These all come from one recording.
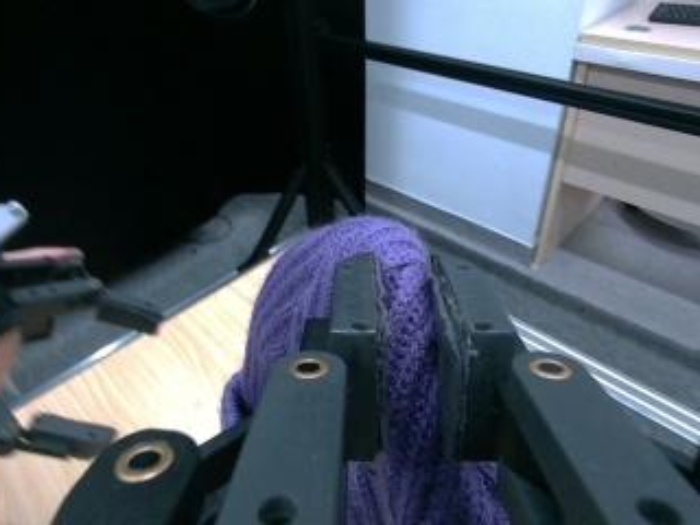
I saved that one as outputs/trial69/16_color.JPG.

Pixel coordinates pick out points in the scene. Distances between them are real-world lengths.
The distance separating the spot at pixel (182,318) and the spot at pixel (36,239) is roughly 1.0 m.
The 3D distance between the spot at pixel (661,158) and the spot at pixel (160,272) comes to 1.6 m.
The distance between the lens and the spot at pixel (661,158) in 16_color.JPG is 1.2 m.
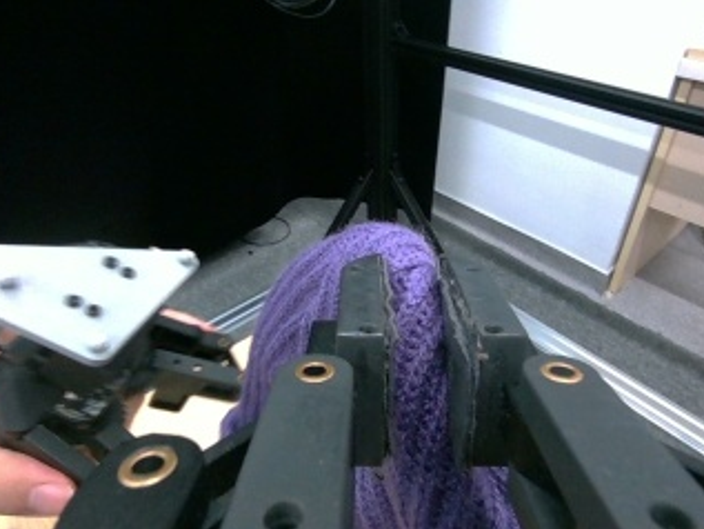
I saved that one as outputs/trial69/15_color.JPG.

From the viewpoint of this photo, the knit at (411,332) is 0.1 m away.
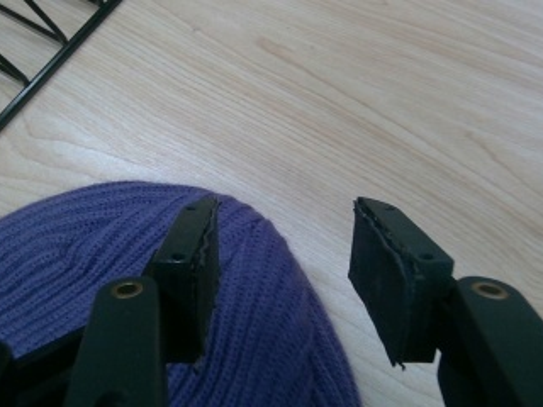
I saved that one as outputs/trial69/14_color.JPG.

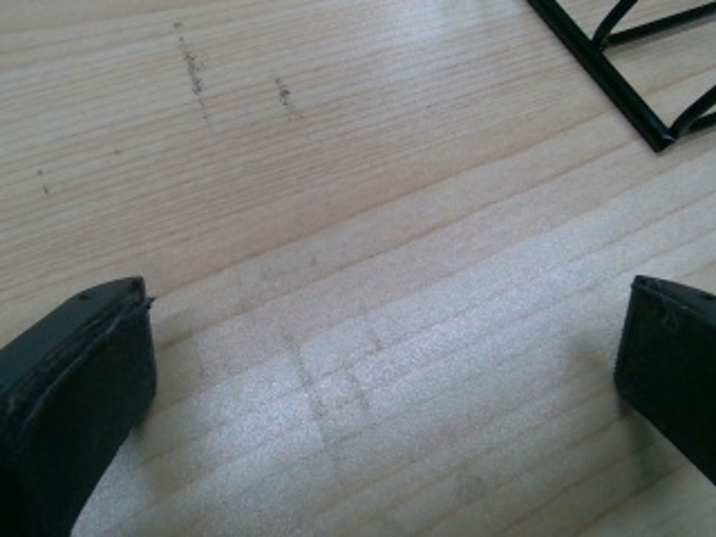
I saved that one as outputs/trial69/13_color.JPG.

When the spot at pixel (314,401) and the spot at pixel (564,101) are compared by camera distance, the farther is the spot at pixel (564,101).
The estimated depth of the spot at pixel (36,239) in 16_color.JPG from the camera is 1.4 m.
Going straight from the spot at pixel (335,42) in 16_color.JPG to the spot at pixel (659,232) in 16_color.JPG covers 1.3 m.
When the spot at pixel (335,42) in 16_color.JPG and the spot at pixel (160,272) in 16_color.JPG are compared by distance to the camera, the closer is the spot at pixel (335,42) in 16_color.JPG.
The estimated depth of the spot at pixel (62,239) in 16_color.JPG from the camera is 1.5 m.
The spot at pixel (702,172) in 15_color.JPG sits 1.1 m from the camera.
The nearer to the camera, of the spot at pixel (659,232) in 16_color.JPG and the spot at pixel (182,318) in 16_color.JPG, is the spot at pixel (182,318) in 16_color.JPG.
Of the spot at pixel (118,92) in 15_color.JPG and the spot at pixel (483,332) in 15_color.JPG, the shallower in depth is the spot at pixel (483,332) in 15_color.JPG.
